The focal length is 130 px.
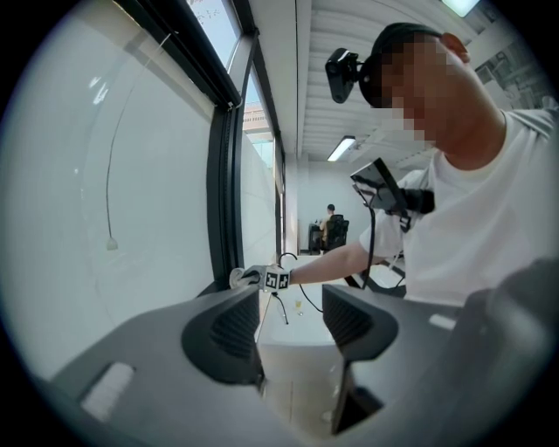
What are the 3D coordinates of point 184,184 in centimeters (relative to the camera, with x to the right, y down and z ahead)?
(-25.2, -9.4, 29.2)

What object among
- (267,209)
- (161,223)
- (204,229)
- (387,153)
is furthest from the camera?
(387,153)

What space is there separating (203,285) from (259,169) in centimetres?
93.8

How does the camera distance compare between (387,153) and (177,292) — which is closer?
(177,292)

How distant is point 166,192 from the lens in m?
0.237

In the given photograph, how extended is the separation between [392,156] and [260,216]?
334.6cm

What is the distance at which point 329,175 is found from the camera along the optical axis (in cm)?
284.3

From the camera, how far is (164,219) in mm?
236

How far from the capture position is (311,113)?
58.74 inches

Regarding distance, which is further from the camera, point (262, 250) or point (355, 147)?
point (355, 147)

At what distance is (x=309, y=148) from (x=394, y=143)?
67.41 inches

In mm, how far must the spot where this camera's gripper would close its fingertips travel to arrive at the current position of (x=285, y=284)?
339

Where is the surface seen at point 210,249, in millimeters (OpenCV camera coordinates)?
(-237, 96, 400)

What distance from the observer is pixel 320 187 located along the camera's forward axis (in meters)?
2.847

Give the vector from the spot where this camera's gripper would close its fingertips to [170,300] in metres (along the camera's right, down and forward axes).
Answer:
(-0.268, 0.136, 0.116)

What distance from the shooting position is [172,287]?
0.783 feet

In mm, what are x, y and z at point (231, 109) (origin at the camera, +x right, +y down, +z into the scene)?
(-186, -409, 381)

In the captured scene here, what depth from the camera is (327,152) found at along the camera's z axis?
2.636 metres

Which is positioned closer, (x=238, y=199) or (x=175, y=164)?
(x=175, y=164)

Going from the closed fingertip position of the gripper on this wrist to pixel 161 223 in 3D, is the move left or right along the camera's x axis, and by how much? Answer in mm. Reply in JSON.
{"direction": "left", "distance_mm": 268}

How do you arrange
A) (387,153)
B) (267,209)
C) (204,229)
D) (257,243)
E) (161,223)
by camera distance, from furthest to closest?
(387,153) → (267,209) → (257,243) → (204,229) → (161,223)

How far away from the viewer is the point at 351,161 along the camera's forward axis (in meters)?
2.741

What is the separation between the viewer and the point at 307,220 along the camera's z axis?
8.950 ft

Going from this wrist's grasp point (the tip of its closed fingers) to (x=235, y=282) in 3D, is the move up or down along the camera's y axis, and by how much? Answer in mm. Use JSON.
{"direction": "down", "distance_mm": 169}

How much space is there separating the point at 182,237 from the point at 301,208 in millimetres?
2528

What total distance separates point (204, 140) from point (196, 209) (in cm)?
22.8

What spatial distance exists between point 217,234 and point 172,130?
32.3cm
